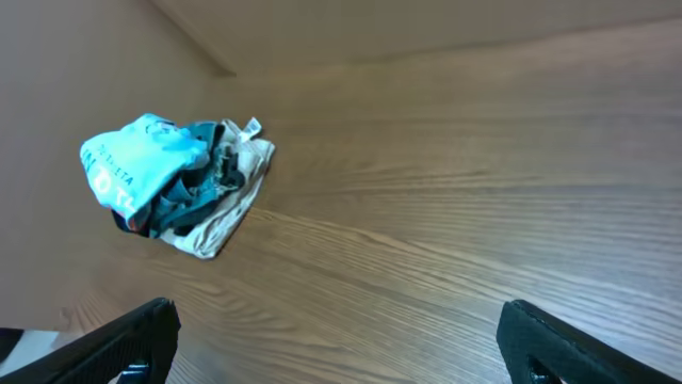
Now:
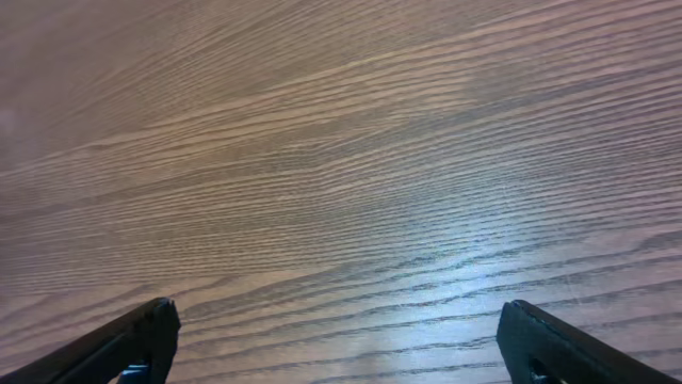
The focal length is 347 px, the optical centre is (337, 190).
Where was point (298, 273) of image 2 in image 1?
out of view
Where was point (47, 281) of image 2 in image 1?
[334, 334]
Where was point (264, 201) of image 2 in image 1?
hidden
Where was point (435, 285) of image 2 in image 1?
out of view
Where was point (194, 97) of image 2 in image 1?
[454, 236]
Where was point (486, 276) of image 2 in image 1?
out of view
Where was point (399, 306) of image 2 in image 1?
out of view
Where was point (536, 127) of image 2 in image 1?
out of view
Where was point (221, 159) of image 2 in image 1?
[477, 310]
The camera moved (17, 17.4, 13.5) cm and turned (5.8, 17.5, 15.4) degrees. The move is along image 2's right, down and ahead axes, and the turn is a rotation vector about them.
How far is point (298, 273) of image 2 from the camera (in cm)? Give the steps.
Same point in image 1: out of view, so can't triangulate
Estimated depth ≈ 21.2 cm
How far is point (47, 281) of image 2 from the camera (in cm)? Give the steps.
Same point in image 1: (334, 334)
Lens distortion: small
Corrected for the turn = (334, 334) rotated by (-5.8, -17.5, -15.4) degrees = (271, 393)
Disparity in x = 271 - 47 = 224 px
Pixels from centre = 271 - 337 = -66 px
Depth = (focal length · move right - pixels from centre · move ahead) / disparity = (347 · 17 - (-66) · 13.5) / 224 = (5899 - (-891)) / 224 = 6790 / 224 = 30.3 cm
